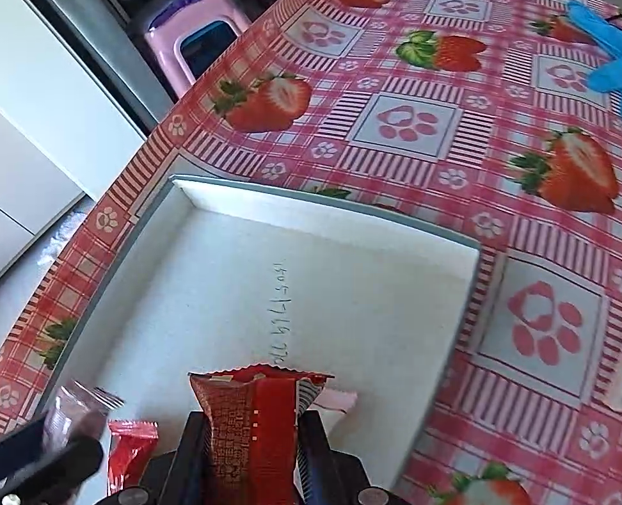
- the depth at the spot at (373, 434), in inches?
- About 6.8 in
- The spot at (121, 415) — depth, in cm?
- About 21.2 cm
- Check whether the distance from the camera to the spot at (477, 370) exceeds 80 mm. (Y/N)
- Y
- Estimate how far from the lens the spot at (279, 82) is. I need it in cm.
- About 34.7 cm
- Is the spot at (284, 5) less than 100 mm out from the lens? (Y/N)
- N
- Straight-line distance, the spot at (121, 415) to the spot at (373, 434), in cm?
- About 15.5 cm
